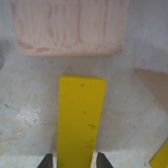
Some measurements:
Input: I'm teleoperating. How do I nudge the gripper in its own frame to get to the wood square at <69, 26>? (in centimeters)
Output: Left by 0.4 cm, up by 9.3 cm, back by 0.0 cm
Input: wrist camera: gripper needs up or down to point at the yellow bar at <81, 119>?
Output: Up
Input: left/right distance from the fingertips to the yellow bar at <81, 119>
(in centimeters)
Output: Right by 0.3 cm
